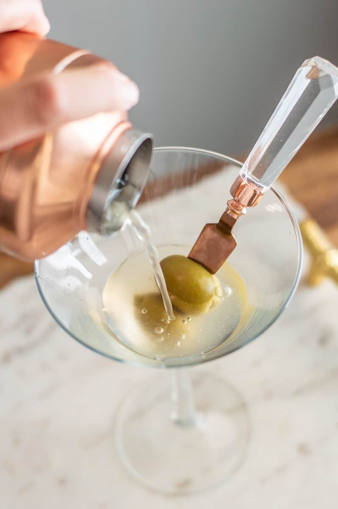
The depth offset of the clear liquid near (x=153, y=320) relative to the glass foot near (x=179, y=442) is -7.5 cm.
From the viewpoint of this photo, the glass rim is 30.4 cm away.
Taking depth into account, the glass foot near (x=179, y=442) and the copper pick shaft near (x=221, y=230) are 14.2 cm apart.
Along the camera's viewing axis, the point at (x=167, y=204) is 38.9 cm out.
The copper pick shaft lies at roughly 33.1 cm from the camera.
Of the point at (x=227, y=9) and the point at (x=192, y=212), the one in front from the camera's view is the point at (x=192, y=212).
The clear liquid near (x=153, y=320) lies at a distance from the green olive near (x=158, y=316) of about 0.3 cm.
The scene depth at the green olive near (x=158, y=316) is 34.5 cm.
